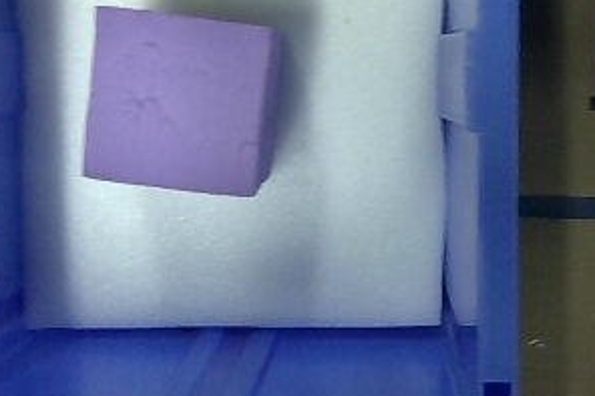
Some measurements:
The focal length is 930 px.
If you cut the picture in two and binned the half without the purple block located at column 181, row 117, which half, left or right, did you bin?
right

If the arm is centered on the white foam and needs to be centered on the purple block located at column 181, row 117, does it move left or right in the camera view?
left

If the photo were flipped upside down, which of the purple block located at column 181, row 117 or the white foam would end up nearer the top edge?
the white foam

Cropping slivers off the image's lower edge, which object is lost sooner, the purple block located at column 181, row 117 or the white foam?
the white foam

